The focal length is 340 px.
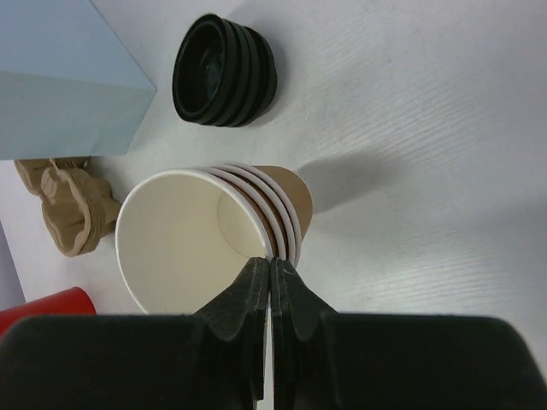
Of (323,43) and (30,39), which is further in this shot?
(30,39)

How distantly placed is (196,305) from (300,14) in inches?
9.85

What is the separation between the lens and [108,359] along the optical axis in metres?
0.030

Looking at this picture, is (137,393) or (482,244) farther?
(482,244)

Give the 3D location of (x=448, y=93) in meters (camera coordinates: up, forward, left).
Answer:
(0.078, 0.234, -0.124)

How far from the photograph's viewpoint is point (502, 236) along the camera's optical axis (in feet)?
0.747

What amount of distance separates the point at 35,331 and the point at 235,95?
0.258 metres

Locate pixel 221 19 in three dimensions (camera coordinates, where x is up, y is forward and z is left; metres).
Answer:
(0.145, 0.262, 0.039)

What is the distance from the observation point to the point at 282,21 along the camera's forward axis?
298 millimetres

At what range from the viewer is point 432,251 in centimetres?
25.5

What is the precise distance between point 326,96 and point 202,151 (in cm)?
15.7

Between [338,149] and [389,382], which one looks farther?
[338,149]

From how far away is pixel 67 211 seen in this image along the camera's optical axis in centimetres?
48.1

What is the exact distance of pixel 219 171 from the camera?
16.2cm

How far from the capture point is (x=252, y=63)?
267 mm

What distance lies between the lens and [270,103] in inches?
12.46

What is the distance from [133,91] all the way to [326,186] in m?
0.250

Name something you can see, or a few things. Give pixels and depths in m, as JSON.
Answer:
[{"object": "kraft cups", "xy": [214, 243], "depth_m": 0.232}]
